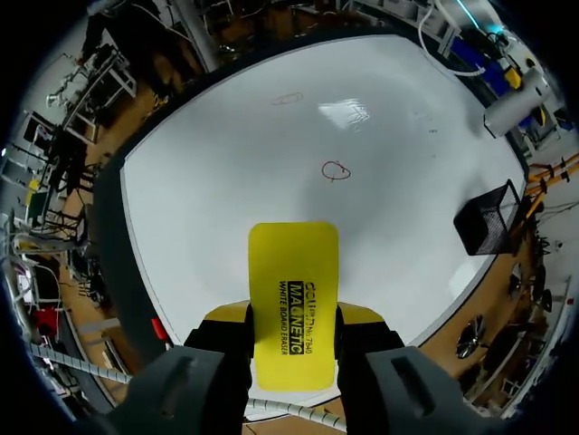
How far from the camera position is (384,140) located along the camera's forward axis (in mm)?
246

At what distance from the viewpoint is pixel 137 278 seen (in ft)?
0.799

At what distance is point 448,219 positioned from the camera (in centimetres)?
21.7

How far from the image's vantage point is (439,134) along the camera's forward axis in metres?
0.240

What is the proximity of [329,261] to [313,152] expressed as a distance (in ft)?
0.626

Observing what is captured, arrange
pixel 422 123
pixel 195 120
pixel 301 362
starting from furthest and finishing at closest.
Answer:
pixel 195 120 > pixel 422 123 > pixel 301 362

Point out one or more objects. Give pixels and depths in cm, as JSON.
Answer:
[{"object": "eraser", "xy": [294, 304], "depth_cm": 9.4}]

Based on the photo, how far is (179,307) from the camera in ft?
0.752

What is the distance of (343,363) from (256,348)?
0.051 metres

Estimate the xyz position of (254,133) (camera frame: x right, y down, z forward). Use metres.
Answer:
(-0.060, -0.134, 0.265)

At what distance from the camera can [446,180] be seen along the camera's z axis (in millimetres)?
226

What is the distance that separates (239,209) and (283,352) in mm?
193

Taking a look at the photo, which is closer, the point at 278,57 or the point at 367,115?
the point at 367,115

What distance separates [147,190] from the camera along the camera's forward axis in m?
0.269

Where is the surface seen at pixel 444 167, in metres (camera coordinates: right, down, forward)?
(0.245, -0.089, 0.230)

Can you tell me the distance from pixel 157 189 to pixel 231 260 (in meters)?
0.190

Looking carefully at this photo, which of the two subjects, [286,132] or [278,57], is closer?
[286,132]

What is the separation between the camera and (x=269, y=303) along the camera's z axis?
0.093 meters
